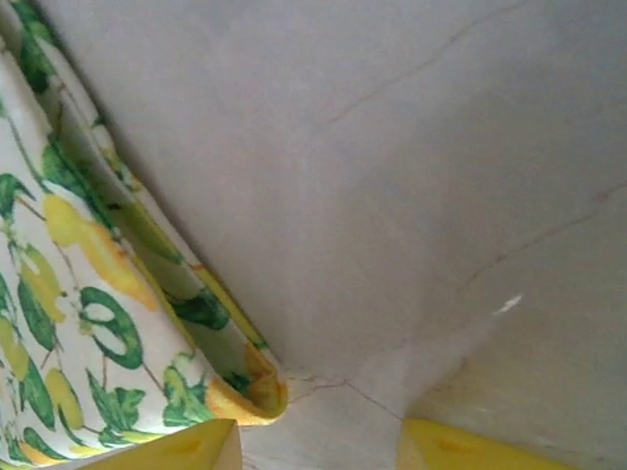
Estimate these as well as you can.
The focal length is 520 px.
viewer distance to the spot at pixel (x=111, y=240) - 9.4cm
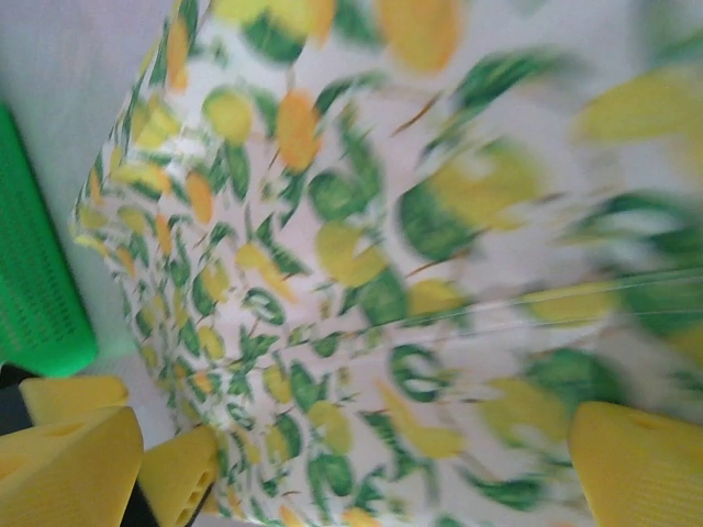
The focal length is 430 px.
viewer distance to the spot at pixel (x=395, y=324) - 13.4cm
